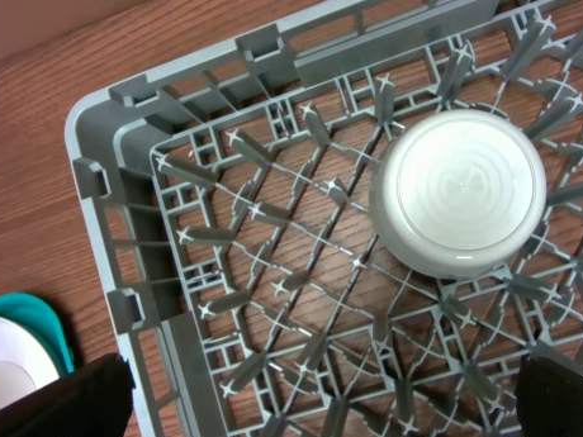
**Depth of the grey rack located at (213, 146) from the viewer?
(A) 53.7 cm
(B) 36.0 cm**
(B) 36.0 cm

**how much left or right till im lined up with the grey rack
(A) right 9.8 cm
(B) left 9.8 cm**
(B) left 9.8 cm

